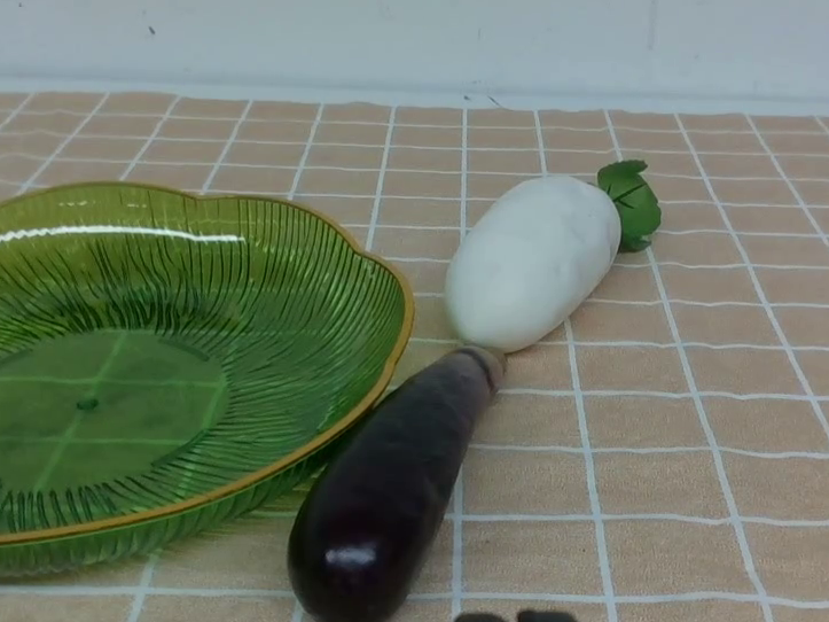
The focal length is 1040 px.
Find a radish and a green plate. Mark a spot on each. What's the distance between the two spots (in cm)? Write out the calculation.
Radish: pixel (533, 262), depth ≈ 42.7 cm
Green plate: pixel (59, 367), depth ≈ 41.9 cm
Offset across the image ≈ 19.6 cm
Depth offset = 42.7 - 41.9 = 0.8 cm
Straight-line distance = √(offset across the image² + depth offset²) = √(19.6² + 0.8²) = 19.6 cm
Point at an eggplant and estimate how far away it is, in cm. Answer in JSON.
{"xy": [396, 483], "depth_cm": 30.4}
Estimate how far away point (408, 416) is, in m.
0.334
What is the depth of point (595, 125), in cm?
69.4
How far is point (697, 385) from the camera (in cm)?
42.7
